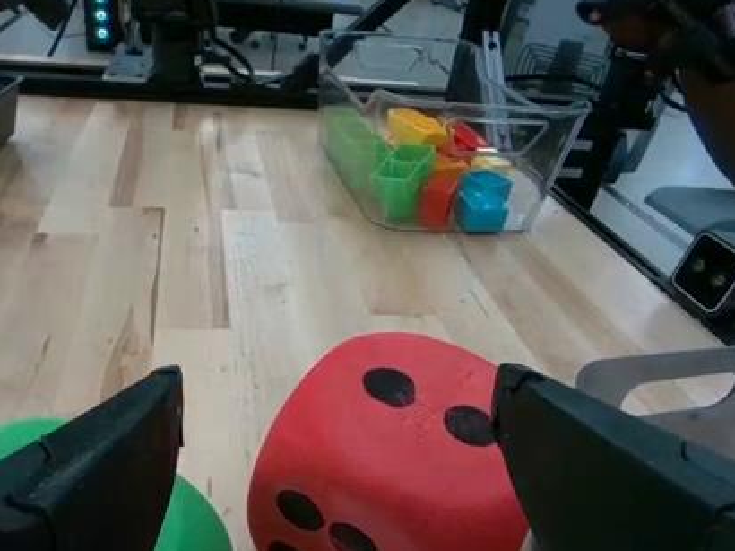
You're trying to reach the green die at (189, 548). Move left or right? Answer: left
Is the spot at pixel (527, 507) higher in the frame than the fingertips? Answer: No.
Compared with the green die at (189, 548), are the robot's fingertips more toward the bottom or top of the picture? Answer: Top.
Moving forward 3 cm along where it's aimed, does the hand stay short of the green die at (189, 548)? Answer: No.
